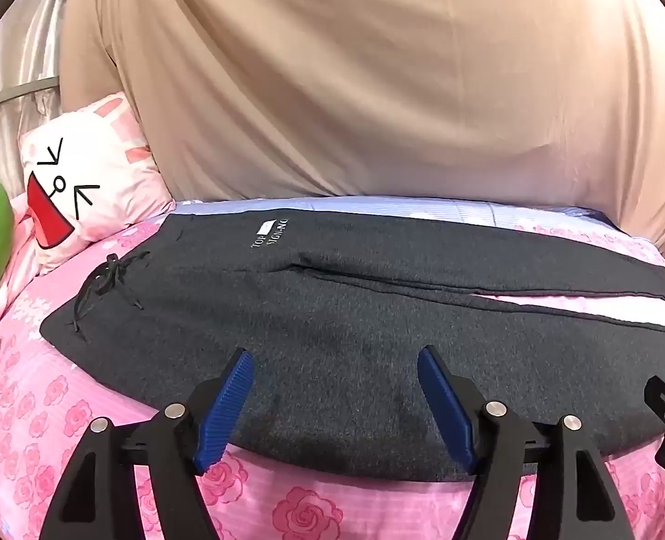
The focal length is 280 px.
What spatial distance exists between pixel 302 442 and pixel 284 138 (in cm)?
45.9

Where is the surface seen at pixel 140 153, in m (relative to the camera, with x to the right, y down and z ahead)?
(-0.422, -0.261, 0.488)

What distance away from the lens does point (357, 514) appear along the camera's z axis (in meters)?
0.104

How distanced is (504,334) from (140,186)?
0.668m

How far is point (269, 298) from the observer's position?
25.0cm

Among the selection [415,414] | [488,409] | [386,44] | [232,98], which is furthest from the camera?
[232,98]

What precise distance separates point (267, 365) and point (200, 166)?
496mm

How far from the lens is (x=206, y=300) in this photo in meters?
0.250

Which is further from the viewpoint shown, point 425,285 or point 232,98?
point 232,98

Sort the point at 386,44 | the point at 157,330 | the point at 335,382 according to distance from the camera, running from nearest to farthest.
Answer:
the point at 335,382
the point at 157,330
the point at 386,44

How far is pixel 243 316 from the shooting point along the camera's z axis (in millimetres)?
232

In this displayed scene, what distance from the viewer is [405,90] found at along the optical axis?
1.118 feet

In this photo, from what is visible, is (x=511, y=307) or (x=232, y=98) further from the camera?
(x=232, y=98)

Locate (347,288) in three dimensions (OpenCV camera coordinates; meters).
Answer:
(0.014, 0.017, 0.262)

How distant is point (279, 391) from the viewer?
172 millimetres

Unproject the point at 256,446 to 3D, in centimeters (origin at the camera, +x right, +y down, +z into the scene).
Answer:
(-4.4, 10.1, 13.8)

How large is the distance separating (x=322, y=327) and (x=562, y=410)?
19.5 centimetres

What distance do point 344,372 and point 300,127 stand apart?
1.299ft

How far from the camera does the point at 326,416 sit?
0.156m

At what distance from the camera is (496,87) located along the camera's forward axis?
0.981ft

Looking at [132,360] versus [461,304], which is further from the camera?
[461,304]

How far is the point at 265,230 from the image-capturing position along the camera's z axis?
39.3cm

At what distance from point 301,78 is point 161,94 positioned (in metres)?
0.310
